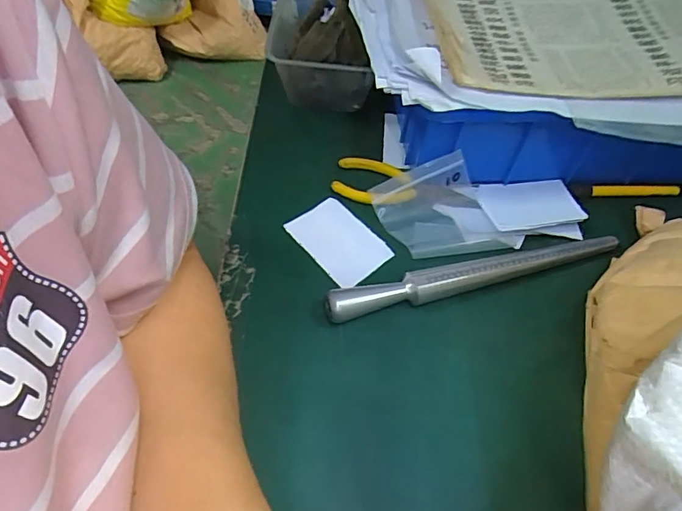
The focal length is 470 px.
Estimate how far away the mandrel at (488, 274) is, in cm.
34.7
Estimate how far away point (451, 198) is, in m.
0.349
